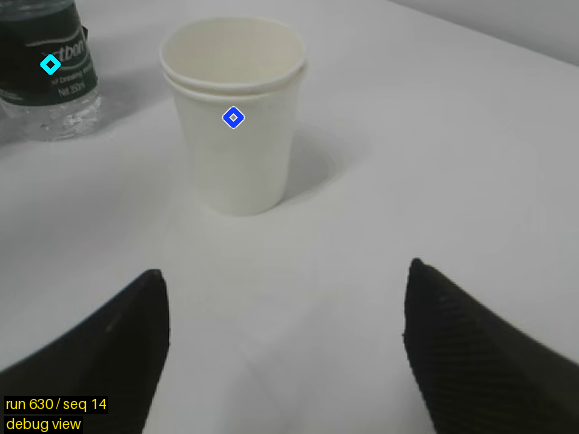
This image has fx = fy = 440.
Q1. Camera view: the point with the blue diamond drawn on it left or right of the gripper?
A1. Relative to the gripper, the point with the blue diamond drawn on it is on the left.

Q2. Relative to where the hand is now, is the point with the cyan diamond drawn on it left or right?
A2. In this image, the point with the cyan diamond drawn on it sits on the gripper's left.

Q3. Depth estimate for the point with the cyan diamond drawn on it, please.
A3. The z-distance from the camera to the point with the cyan diamond drawn on it is 26.6 centimetres.

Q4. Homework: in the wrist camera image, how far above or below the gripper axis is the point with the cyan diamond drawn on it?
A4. The vertical component of the point with the cyan diamond drawn on it's offset from the gripper axis, in the wrist image, is 3.7 centimetres up.

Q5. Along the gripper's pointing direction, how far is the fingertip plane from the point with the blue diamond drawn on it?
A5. Looking down the gripper's axis, the fingertips are behind the point with the blue diamond drawn on it by 9.8 centimetres.

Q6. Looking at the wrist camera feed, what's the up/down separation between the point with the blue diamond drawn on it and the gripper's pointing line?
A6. The vertical component of the point with the blue diamond drawn on it's offset from the gripper axis, in the wrist image, is 2.5 centimetres up.

